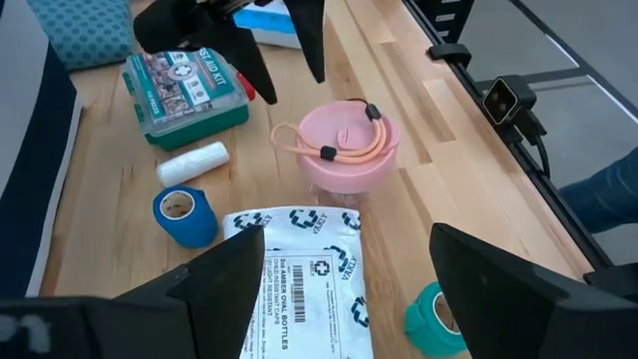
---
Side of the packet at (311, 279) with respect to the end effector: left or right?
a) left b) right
a

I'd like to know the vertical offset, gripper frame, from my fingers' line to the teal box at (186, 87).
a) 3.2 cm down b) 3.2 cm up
b

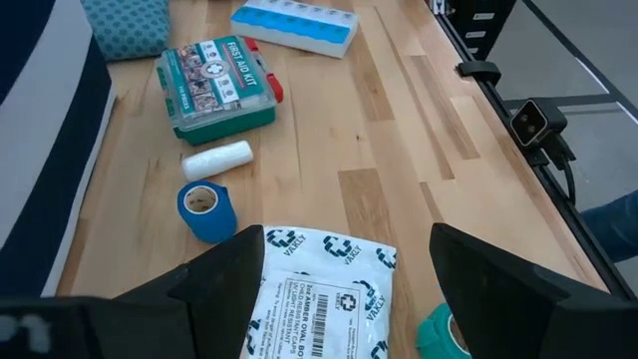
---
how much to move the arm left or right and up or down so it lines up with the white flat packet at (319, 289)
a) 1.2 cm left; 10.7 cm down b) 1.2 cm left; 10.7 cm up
a

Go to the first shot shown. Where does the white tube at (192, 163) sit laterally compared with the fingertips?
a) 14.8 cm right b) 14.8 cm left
b

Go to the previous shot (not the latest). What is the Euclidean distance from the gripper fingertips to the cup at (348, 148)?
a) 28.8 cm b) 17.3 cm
b

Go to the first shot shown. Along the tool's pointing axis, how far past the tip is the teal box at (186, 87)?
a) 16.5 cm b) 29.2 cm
b

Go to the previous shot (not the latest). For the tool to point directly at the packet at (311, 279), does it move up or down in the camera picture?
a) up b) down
b

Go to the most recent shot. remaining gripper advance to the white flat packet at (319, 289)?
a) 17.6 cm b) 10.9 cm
b

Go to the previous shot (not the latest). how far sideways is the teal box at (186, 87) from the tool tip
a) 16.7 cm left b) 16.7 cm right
a

